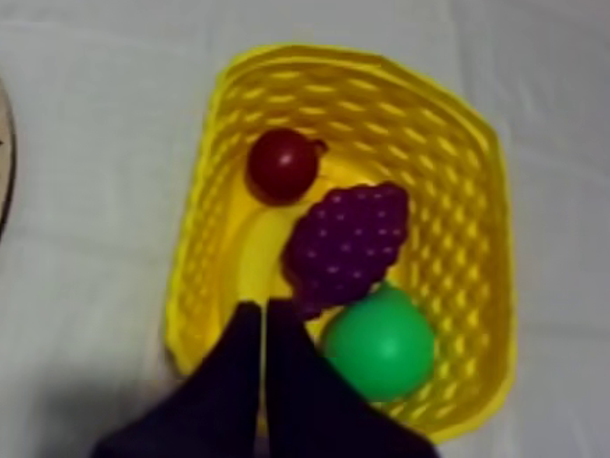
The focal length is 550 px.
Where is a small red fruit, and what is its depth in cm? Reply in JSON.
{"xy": [281, 164], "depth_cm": 33.7}
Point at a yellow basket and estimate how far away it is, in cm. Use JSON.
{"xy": [359, 66], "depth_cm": 31.5}
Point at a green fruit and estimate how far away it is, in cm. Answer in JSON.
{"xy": [380, 342], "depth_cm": 28.4}
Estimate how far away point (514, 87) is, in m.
0.49
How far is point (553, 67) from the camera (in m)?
0.52
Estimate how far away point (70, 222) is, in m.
0.33
